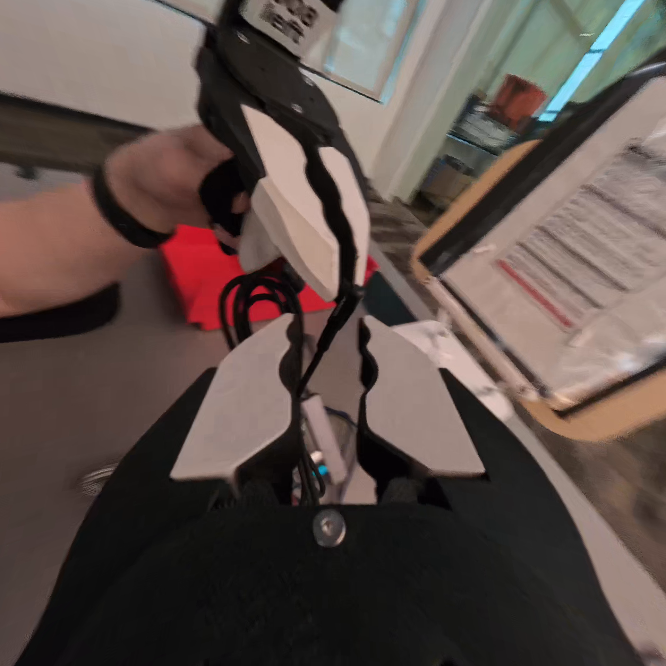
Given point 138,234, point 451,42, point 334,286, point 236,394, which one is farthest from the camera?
point 451,42

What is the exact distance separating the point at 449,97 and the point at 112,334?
3.712 meters

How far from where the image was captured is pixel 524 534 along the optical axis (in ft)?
0.173

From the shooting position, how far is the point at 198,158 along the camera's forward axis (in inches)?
6.57

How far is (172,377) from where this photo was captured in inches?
13.13

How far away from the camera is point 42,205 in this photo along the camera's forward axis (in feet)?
0.761

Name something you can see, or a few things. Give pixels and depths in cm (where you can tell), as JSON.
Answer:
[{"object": "red box", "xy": [202, 274]}, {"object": "small white block", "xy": [322, 440], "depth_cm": 29.9}, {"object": "framed instruction board", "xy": [562, 281], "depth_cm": 33.3}, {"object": "cable", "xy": [324, 346]}]

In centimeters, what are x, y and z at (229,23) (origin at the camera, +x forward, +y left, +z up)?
(14.6, 5.4, 16.1)

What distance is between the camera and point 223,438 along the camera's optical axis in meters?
0.070

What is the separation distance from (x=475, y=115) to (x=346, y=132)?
1.350 meters

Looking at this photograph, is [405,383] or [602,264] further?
[602,264]

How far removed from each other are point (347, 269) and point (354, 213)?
3.3 cm

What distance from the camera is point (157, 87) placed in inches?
79.26

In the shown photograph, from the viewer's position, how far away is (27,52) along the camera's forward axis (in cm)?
165.3

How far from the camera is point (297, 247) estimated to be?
11.5 centimetres

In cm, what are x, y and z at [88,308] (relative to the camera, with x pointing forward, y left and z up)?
(32.6, 28.5, 2.9)

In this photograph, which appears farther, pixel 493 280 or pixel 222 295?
pixel 493 280

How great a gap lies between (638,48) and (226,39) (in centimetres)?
683.8
